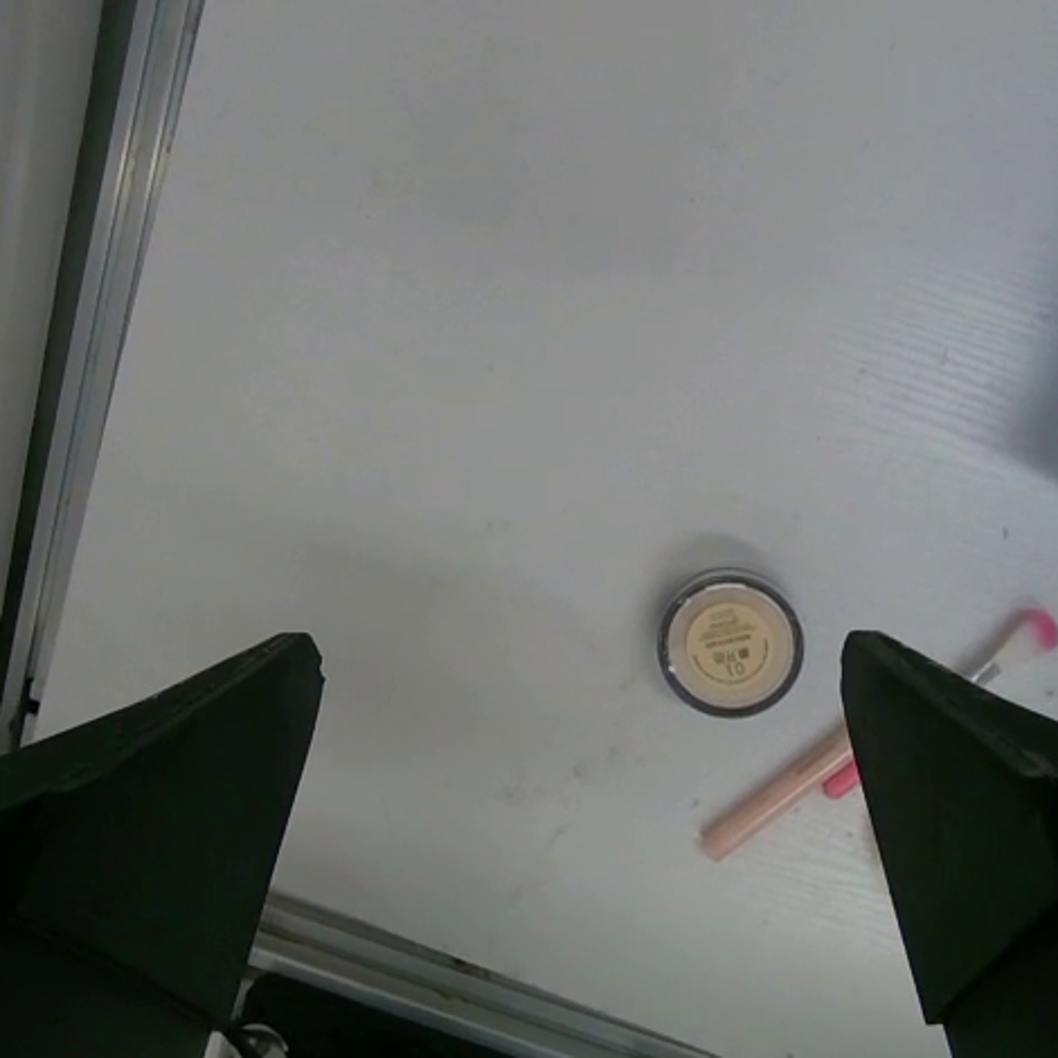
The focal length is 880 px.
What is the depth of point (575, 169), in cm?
38.8
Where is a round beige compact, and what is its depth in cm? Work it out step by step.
Position in the image: (728, 647)
Opposite edges: (680, 594), (782, 696)
Span in the image = √((782 - 680)² + (696 - 594)²) = 144 px
Real span ≈ 6.1 cm
Depth = focal length × real span / span in the image = 880 × 6.1 / 144 = 37.3 cm
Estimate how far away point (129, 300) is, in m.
0.424
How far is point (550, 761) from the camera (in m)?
0.414
